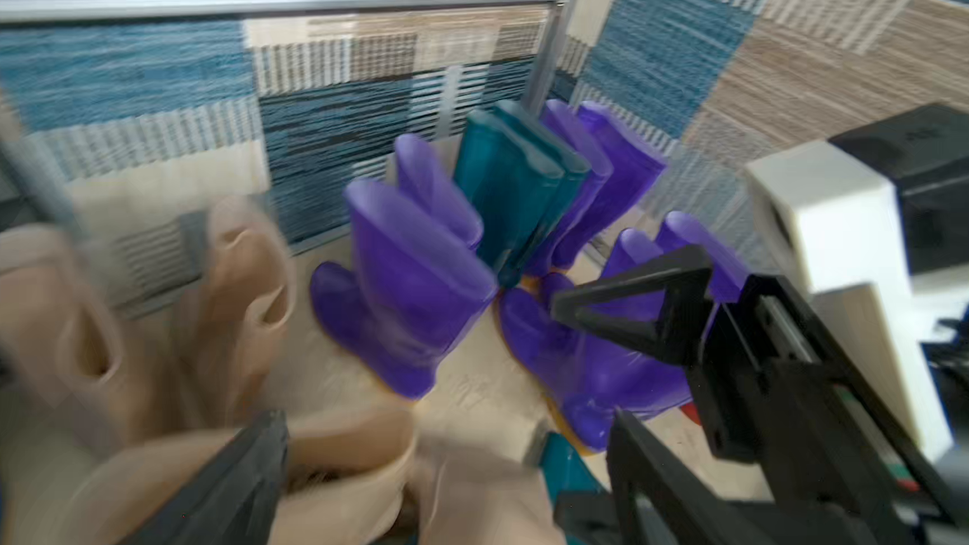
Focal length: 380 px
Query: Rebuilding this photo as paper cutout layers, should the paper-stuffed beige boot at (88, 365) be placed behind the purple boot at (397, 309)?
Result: No.
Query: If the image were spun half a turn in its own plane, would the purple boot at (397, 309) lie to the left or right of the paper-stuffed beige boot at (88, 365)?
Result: Left.
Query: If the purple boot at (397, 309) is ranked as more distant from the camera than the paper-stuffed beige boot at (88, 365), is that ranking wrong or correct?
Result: Correct.
